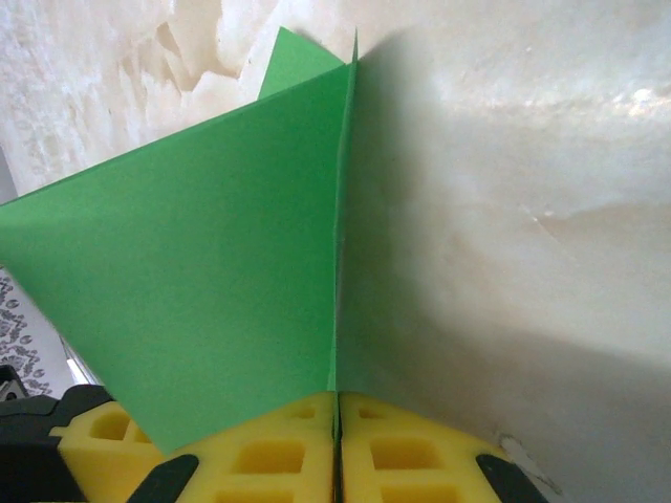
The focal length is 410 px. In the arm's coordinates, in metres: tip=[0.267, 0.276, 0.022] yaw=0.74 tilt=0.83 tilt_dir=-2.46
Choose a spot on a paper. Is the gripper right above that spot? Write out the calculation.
Paper: at (180, 261)
Where the gripper would land: (373, 388)
Gap right in the image ≈ -0.025 m
Gap up in the image ≈ 0.035 m
Image right, in the arm's axes = (cos(yaw), sin(yaw)) = (cos(0.74), sin(0.74)) = (0.738, 0.674)
Image up, in the arm's axes = (-sin(yaw), cos(yaw)) = (-0.674, 0.738)
Move = gap right · image right + gap up · image up = -0.025 · (0.738, 0.674) + 0.035 · (-0.674, 0.738) = (-0.042, 0.009) m
Target = tip + move = (0.267, 0.276) + (-0.042, 0.009) = (0.225, 0.285) m
Distance to move = √((-0.042)² + 0.009²) = 0.043 m
Lined up (within 0.02 m)? 0.043 ≥ 0.02, so no
